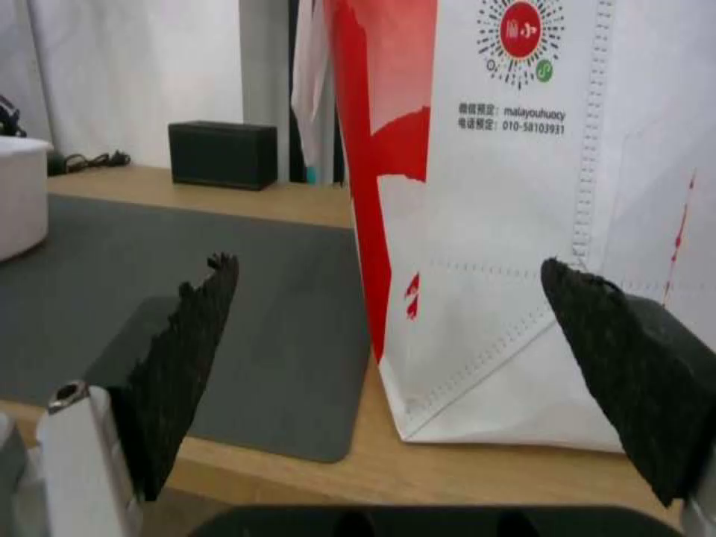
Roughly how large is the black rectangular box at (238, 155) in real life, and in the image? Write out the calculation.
Physical size: about 22.5 cm
Opposite edges: (170, 150), (276, 159)
Size in pixels = sqrt((276 - 170)^2 + (159 - 150)^2) = 106 px
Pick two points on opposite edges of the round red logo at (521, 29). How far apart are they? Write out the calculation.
Physical size: about 2.1 cm
Opposite edges: (500, 29), (541, 29)
Size in pixels = 541 - 500 = 41 px
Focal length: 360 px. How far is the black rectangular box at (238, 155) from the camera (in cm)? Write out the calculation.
Depth = focal length * physical size / size in pixels = 360 * 22.5 / 106 = 76.4 cm
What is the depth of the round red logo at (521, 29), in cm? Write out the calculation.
Depth = focal length * physical size / size in pixels = 360 * 2.1 / 41 = 18.4 cm
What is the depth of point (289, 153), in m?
1.018
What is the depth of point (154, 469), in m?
0.076
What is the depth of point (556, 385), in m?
0.231
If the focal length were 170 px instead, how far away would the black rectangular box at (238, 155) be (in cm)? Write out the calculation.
Depth = focal length * physical size / size in pixels = 170 * 22.5 / 106 = 36.1 cm
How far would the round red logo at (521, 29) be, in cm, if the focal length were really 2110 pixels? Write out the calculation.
Depth = focal length * physical size / size in pixels = 2110 * 2.1 / 41 = 108.1 cm
